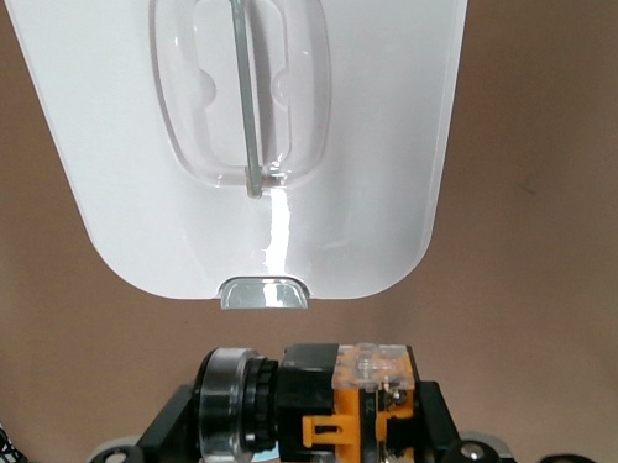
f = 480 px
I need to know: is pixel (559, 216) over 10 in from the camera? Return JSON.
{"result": true}
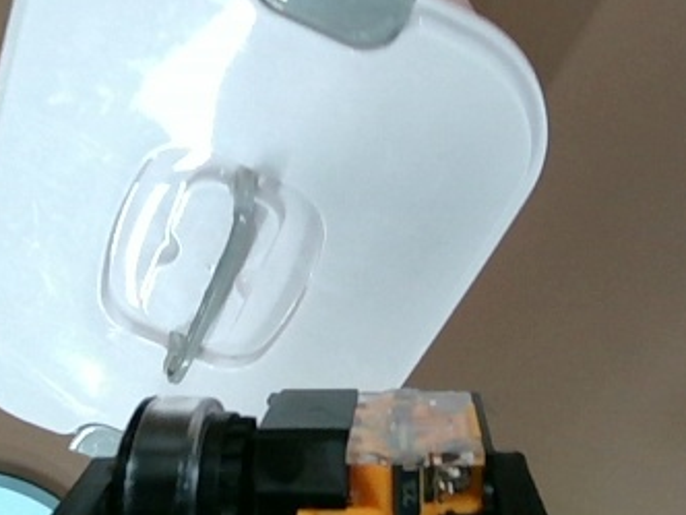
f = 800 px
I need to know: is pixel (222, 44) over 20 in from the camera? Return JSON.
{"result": false}
